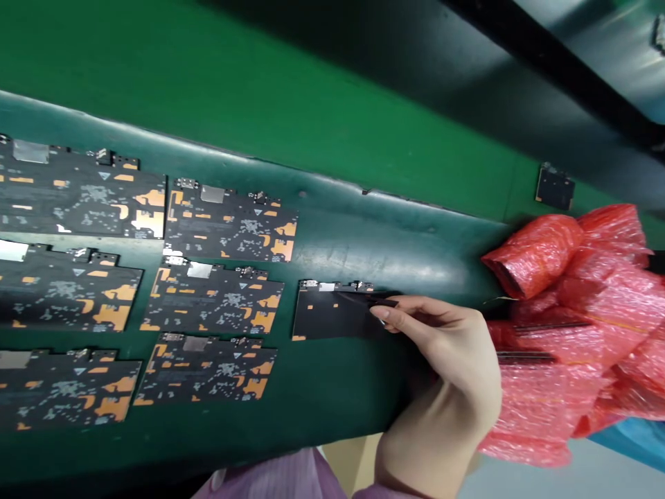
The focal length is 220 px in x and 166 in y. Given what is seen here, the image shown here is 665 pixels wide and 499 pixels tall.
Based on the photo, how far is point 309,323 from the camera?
202mm

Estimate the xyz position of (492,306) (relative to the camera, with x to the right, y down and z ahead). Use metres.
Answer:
(0.211, 0.101, 0.310)

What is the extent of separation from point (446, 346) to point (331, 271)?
0.390ft

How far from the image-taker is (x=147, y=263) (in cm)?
14.4

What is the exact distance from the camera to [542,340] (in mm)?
234

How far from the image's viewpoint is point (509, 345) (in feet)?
0.799

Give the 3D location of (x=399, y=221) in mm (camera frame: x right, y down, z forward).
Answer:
(67, -37, 232)

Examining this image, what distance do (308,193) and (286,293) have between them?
117mm

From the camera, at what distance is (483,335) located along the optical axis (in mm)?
187

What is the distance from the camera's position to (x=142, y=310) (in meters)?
0.145

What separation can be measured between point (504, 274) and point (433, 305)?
0.484 feet

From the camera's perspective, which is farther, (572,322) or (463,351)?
(572,322)

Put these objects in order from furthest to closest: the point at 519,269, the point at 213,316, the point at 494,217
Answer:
the point at 494,217
the point at 519,269
the point at 213,316

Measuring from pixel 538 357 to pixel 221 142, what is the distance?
1.265ft

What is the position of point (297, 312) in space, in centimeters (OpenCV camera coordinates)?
(-3.2, 7.5, 19.4)

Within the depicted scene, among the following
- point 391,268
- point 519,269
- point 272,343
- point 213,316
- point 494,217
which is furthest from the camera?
point 494,217

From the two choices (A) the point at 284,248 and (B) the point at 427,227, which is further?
(B) the point at 427,227

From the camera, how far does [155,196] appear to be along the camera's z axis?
0.463ft

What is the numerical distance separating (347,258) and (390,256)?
0.165 feet

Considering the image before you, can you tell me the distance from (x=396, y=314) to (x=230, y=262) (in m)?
0.156

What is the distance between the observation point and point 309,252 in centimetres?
19.6

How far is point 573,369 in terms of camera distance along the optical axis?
239mm

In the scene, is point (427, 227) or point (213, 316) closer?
point (213, 316)
